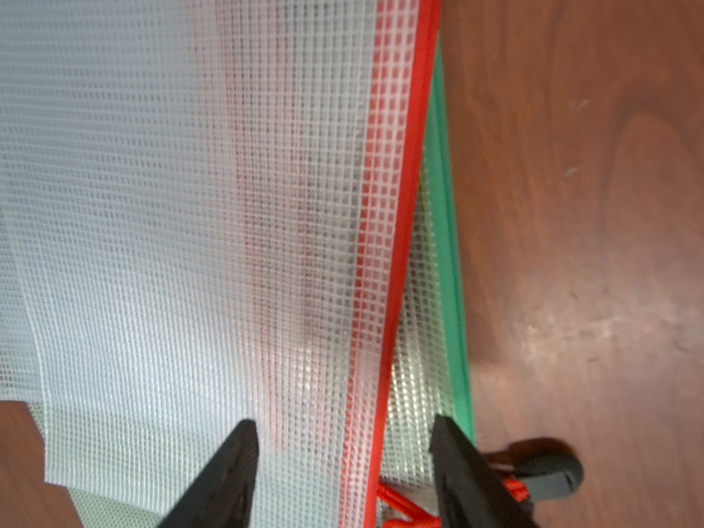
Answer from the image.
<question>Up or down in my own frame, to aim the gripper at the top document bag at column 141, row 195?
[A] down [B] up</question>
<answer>[B] up</answer>
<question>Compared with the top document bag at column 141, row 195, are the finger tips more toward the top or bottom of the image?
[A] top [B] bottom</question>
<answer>[B] bottom</answer>
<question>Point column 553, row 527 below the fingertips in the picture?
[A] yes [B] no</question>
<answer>[A] yes</answer>
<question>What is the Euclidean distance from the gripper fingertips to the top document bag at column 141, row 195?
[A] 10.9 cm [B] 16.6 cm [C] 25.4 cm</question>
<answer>[A] 10.9 cm</answer>
